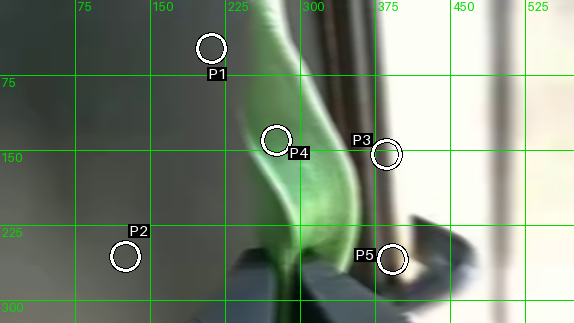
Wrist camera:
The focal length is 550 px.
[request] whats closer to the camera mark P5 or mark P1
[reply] Mark P1
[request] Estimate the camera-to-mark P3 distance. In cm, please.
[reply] ~32.0 cm
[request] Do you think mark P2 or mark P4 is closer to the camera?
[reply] Mark P4
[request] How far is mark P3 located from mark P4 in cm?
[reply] ~23.1 cm
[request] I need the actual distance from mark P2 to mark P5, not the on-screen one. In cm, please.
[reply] ~16.1 cm
